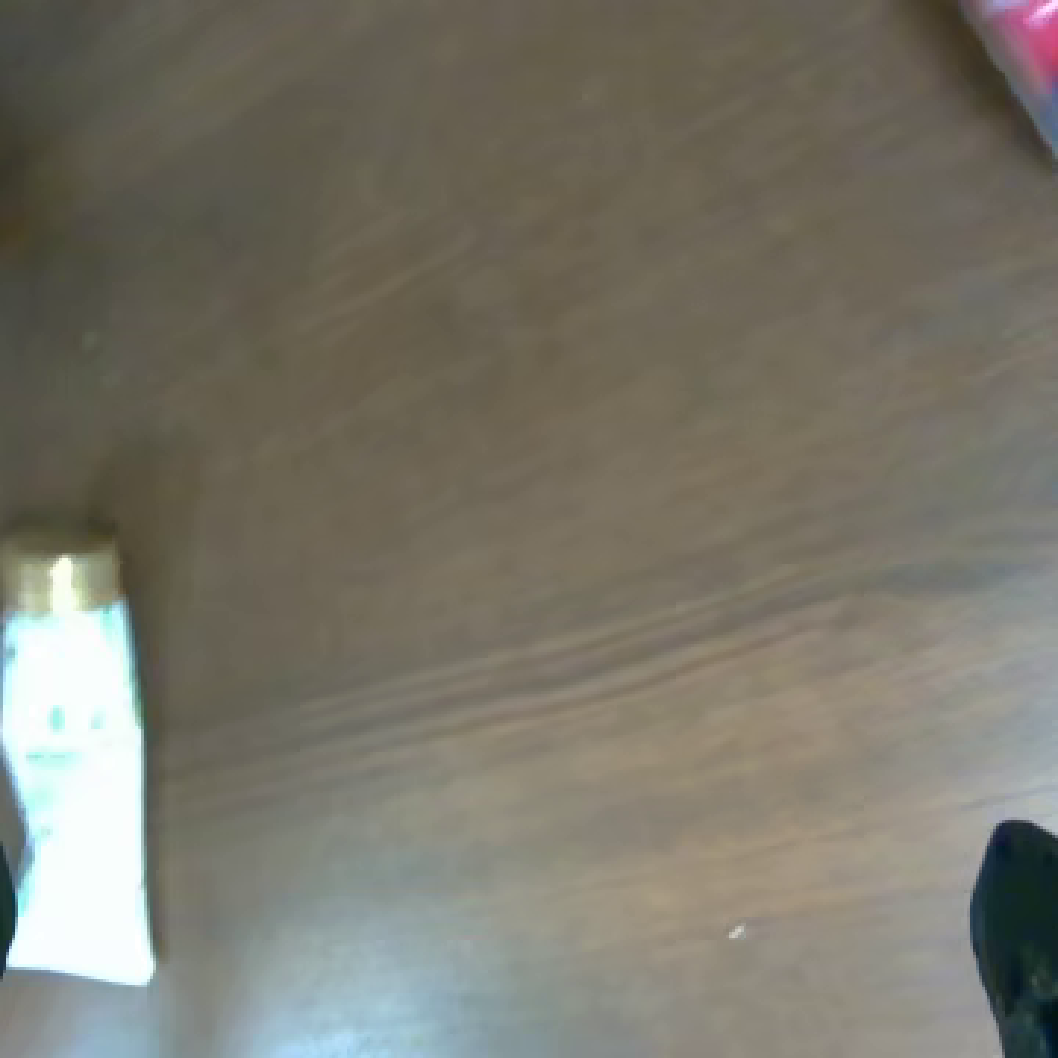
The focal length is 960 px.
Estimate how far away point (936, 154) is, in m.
0.309
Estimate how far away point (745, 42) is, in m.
0.325
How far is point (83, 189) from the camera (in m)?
0.419
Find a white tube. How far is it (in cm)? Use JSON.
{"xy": [66, 692], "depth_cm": 41.3}
